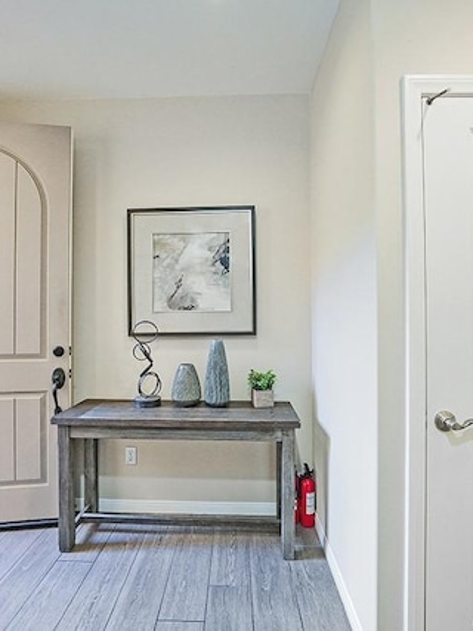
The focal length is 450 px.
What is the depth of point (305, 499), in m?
2.711
